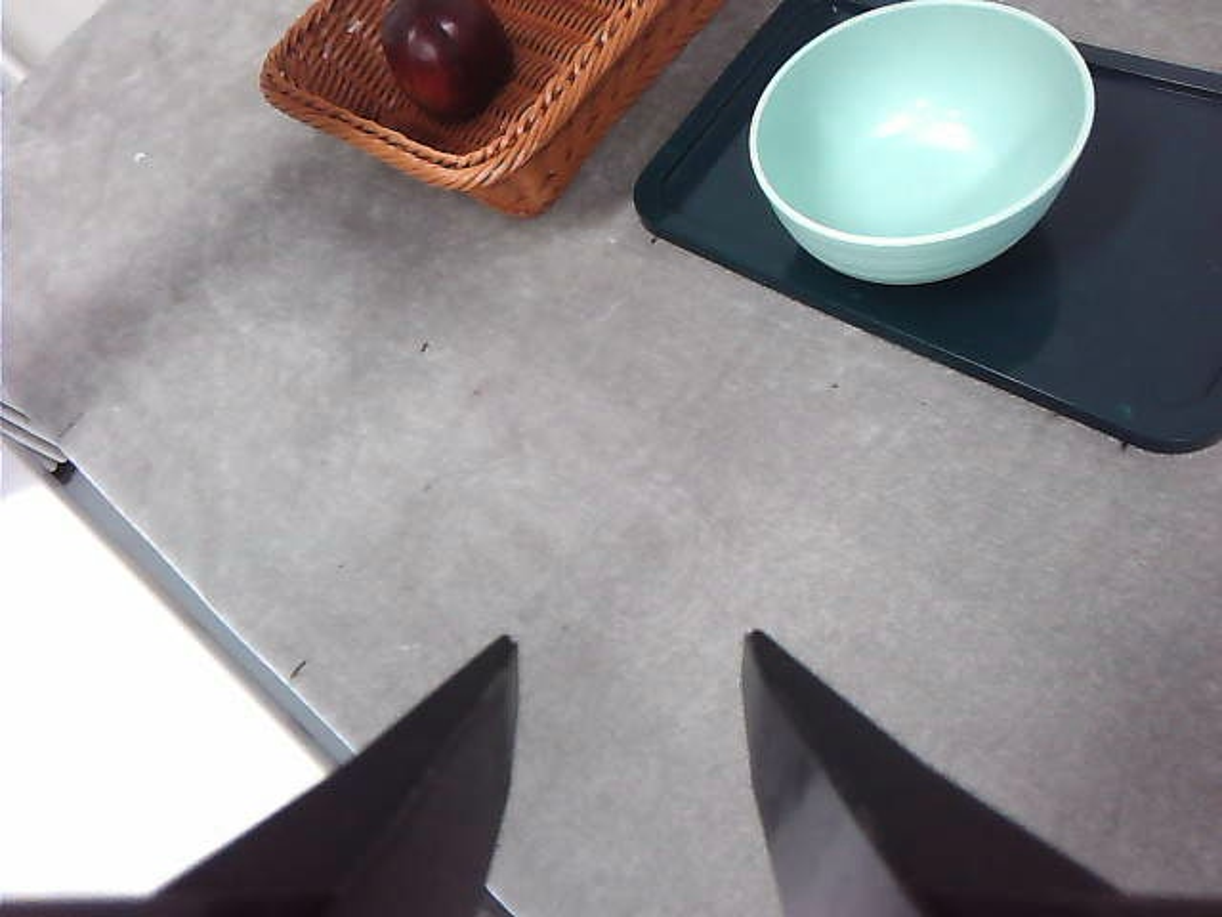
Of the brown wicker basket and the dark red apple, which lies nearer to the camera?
The brown wicker basket

